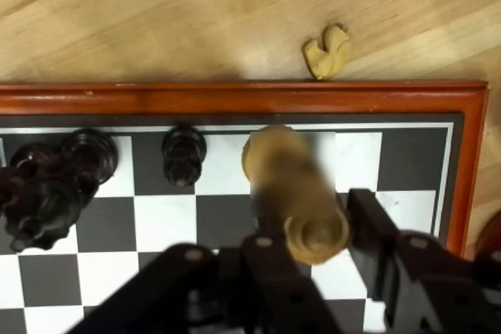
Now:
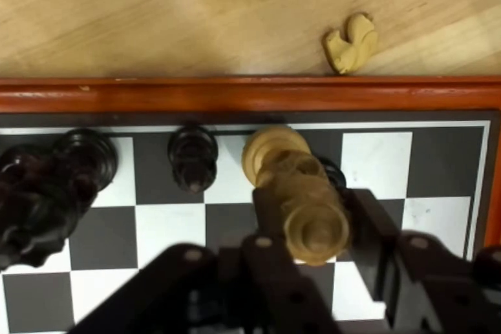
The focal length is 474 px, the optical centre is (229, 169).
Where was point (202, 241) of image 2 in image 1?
[194, 233]
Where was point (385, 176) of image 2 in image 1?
[358, 172]
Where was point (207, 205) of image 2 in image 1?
[197, 196]
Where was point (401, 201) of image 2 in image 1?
[372, 194]
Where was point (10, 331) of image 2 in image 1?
[25, 304]
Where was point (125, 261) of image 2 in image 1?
[125, 244]
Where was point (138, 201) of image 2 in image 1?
[137, 193]
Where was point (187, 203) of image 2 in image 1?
[179, 194]
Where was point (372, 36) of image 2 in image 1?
[346, 45]
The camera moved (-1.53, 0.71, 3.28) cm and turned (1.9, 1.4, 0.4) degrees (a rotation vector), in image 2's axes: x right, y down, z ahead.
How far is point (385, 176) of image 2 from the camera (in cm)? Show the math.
Match in image 1: (358, 172)
Lens distortion: small
Without the rotation = (358, 172) rotated by (-1.9, -1.4, -0.4) degrees = (346, 187)
Disparity in x = 346 - 385 = -39 px
Pixels from centre = 346 - 229 = 117 px
Depth = (focal length * move right - pixels from centre * move ahead) / disparity = (474 * (-1.53) - 117 * 3.28) / (-39) = (-725.22 - 383.76) / (-39) = -1108.98 / (-39) = 28.4 cm
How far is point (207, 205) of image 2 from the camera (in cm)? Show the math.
Match in image 1: (197, 196)
Lens distortion: small
Without the rotation = (197, 196) rotated by (-1.9, -1.4, -0.4) degrees = (185, 212)
Disparity in x = 185 - 207 = -22 px
Pixels from centre = 185 - 229 = -44 px
Depth = (focal length * move right - pixels from centre * move ahead) / disparity = (474 * (-1.53) - (-44) * 3.28) / (-22) = (-725.22 - (-144.32)) / (-22) = -580.9 / (-22) = 26.4 cm
